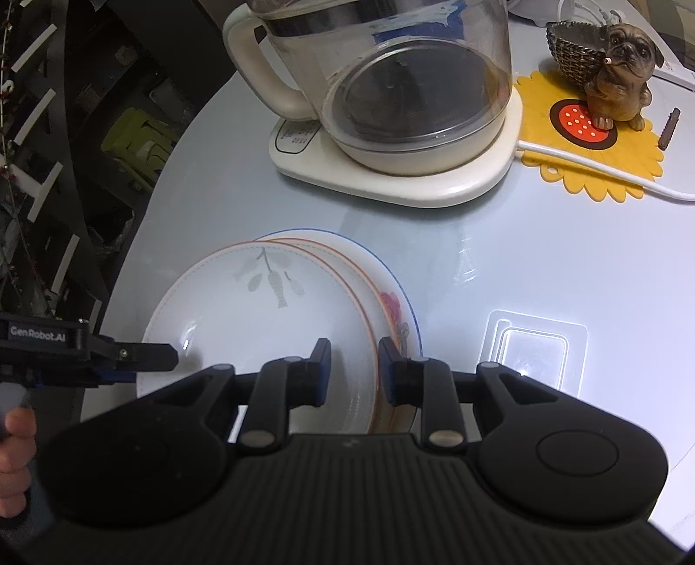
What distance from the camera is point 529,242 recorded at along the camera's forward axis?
206 millimetres

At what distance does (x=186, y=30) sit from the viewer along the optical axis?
92.6 centimetres

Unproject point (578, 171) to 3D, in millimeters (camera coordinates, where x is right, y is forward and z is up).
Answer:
(185, 208, 79)

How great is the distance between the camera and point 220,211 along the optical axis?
339 mm

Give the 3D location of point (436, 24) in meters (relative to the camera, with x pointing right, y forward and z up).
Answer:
(0.040, 0.119, 0.117)

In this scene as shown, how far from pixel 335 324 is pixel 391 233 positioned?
0.11m

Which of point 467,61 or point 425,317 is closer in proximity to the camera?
point 467,61

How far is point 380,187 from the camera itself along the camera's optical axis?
0.745ft

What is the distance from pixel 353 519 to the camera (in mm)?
37

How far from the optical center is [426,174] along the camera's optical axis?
0.707 ft

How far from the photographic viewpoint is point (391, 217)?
0.25m

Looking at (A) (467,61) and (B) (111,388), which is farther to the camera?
(B) (111,388)

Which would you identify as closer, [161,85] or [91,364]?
[91,364]

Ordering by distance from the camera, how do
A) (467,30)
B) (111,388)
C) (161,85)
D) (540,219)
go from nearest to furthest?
(467,30)
(540,219)
(111,388)
(161,85)

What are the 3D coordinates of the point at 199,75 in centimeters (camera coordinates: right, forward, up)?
(-72.5, 120.4, 91.2)

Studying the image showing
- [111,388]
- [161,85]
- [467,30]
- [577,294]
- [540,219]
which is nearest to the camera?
[467,30]

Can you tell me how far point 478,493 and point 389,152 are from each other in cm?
19.8

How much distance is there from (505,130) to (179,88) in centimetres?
174.4

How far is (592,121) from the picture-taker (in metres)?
0.22

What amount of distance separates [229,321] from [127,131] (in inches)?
59.01

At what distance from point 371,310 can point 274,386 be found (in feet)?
0.28

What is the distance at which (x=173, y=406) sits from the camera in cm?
6.3

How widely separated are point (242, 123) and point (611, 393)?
50.8 cm
